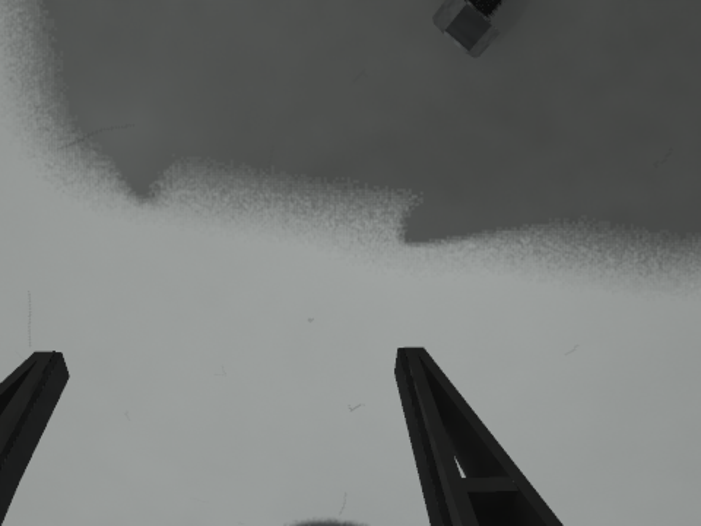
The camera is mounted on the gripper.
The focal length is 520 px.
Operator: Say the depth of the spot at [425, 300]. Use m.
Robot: 0.127 meters
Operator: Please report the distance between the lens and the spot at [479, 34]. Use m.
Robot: 0.088 meters
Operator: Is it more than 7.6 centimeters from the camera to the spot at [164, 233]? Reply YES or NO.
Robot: YES
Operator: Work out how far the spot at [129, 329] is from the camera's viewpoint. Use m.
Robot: 0.145 meters
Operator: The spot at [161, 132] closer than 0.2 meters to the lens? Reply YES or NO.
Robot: YES
